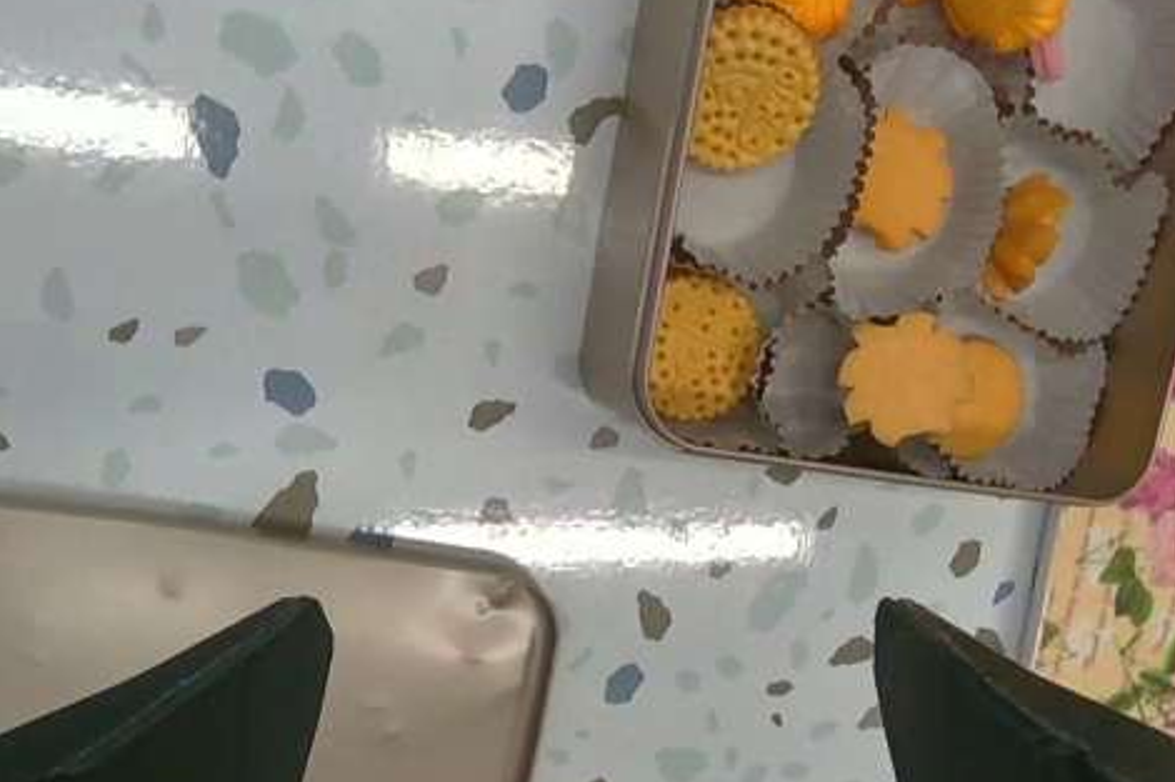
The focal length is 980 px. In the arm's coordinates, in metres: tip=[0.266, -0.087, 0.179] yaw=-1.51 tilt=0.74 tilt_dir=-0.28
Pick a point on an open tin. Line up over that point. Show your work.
Open tin: pixel (633, 296)
Where the gripper would land: (459, 455)
Error right in the picture ~ 0.043 m
Error up in the picture ~ 0.049 m
Picture right, in the arm's axes = (cos(yaw), sin(yaw)) = (cos(-1.51), sin(-1.51)) = (0.061, -0.998)
Picture up, in the arm's axes = (-sin(yaw), cos(yaw)) = (0.998, 0.061)
Move = error right * picture right + error up * picture up = 0.043 * (0.061, -0.998) + 0.049 * (0.998, 0.061) = (0.052, -0.040) m
New position = tip + move = (0.266, -0.087) + (0.052, -0.040) = (0.318, -0.127) m
Length of the move = sqrt(0.052**2 + (-0.040)**2) = 0.066 m
Lined up to begin with (within 0.02 m)? 0.066 >= 0.02, so no
